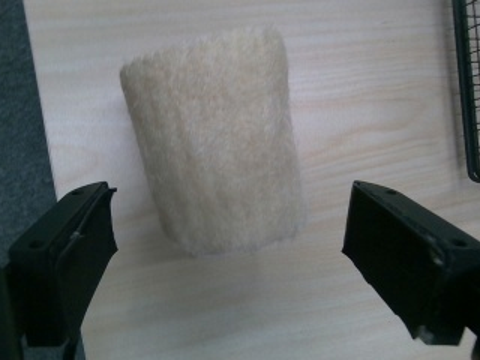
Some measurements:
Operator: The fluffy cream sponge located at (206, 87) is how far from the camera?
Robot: It's about 10.5 centimetres away.
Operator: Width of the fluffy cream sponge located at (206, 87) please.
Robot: Around 5.4 centimetres, I'd say.
